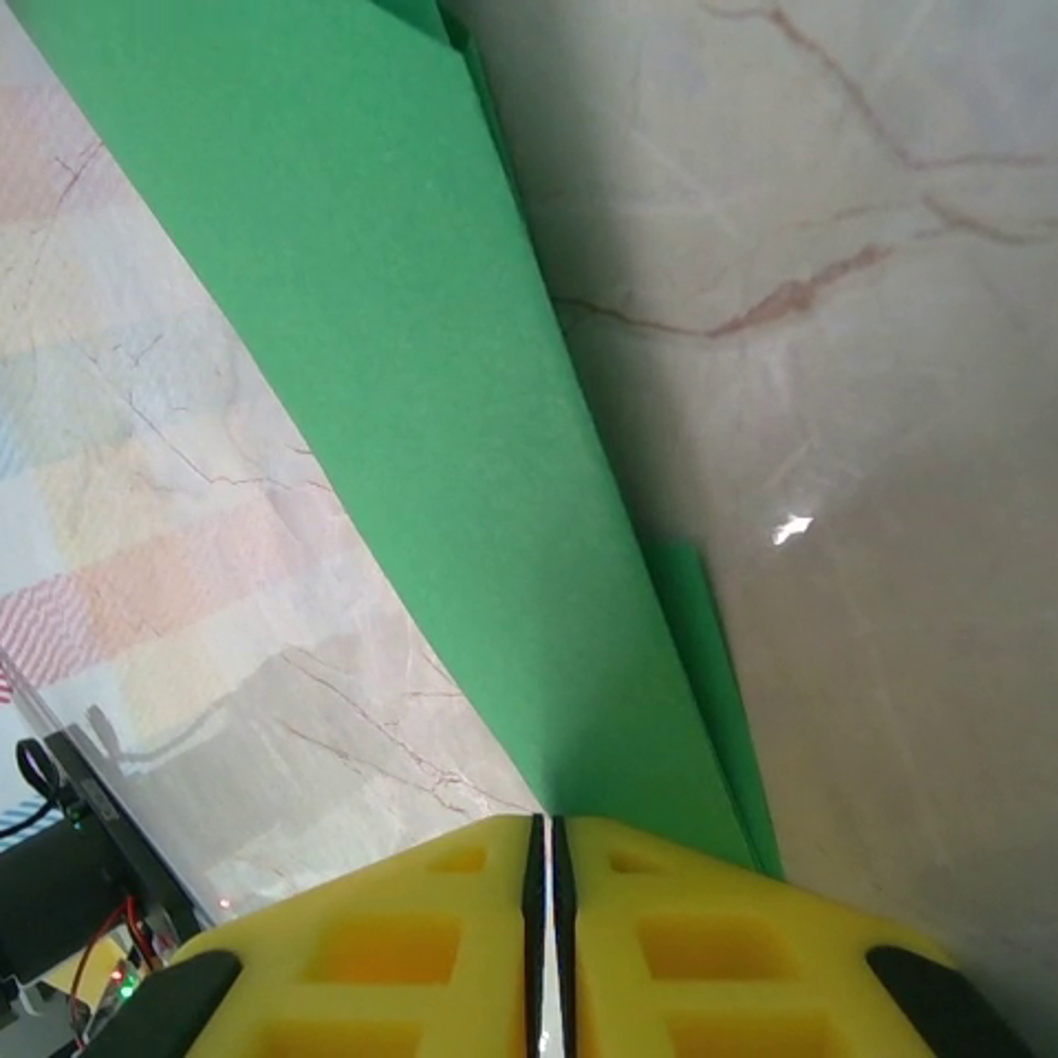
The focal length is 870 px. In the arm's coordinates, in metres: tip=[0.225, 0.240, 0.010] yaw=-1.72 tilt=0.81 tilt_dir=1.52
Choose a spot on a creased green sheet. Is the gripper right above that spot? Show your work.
Creased green sheet: pixel (305, 142)
Going straight down, the gripper lands at: (579, 835)
Gap right in the image ≈ -0.030 m
Gap up in the image ≈ 0.069 m
Image right, in the arm's axes = (cos(yaw), sin(yaw)) = (cos(-1.72), sin(-1.72)) = (-0.149, -0.989)
Image up, in the arm's axes = (-sin(yaw), cos(yaw)) = (0.989, -0.149)
Move = gap right * image right + gap up * image up = -0.030 * (-0.149, -0.989) + 0.069 * (0.989, -0.149) = (0.073, 0.019) m
Target = tip + move = (0.225, 0.240) + (0.073, 0.019) = (0.298, 0.259) m
Length of the move = sqrt(0.073^2 + 0.019^2) = 0.075 m
Lined up (within 0.02 m)? 0.075 >= 0.02, so no
